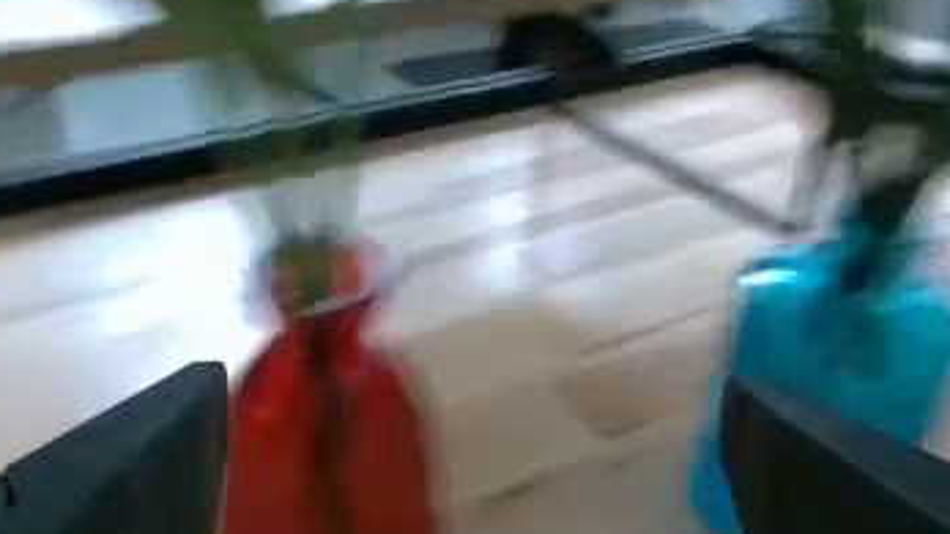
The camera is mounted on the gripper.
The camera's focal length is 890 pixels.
Horizontal alignment with the teal vase seen at 850,371 requires moving which way, left or right? -> right
What's the forward offset of the teal vase seen at 850,371 from the fingertips along the tool axis (m)? Digits only. -> 0.132
